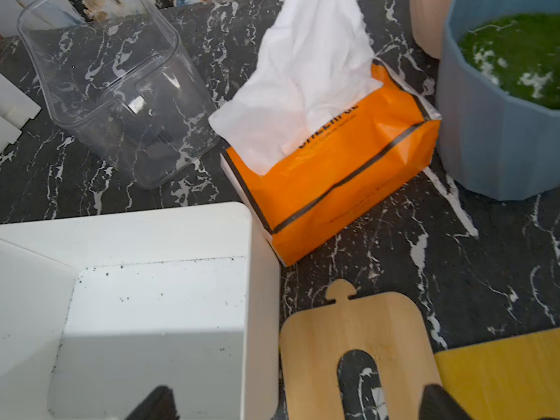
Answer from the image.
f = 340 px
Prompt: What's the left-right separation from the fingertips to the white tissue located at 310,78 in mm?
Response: Estimate: 6 mm to the right.

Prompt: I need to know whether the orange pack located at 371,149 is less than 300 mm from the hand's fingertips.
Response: Yep

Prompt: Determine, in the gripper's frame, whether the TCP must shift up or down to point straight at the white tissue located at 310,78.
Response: The gripper should go up.

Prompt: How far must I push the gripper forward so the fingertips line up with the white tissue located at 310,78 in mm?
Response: 184 mm in the pointing direction.

